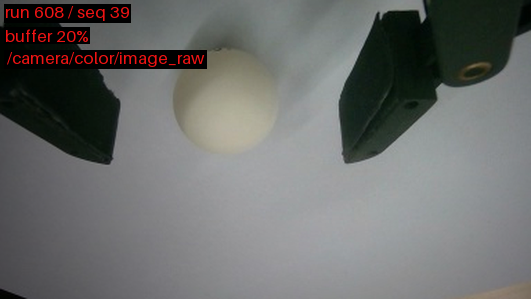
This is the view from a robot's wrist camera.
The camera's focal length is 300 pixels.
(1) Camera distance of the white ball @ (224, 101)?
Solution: 10.1 cm
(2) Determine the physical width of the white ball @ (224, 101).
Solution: 3.7 cm
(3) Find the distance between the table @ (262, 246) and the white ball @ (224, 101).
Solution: 13.3 cm
